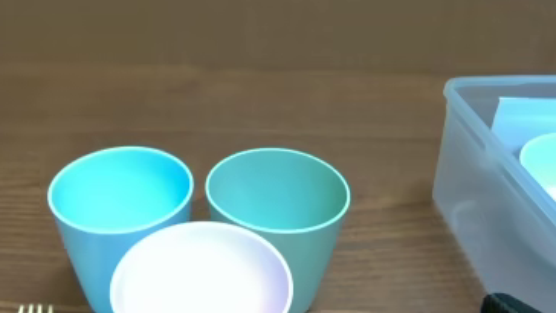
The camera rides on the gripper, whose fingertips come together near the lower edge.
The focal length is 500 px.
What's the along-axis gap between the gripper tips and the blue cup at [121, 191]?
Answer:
The blue cup at [121, 191]: 18.4 centimetres.
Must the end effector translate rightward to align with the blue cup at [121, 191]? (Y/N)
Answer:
N
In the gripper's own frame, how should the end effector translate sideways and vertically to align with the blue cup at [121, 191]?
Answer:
Move 7.0 centimetres to the left and 9.1 centimetres down.
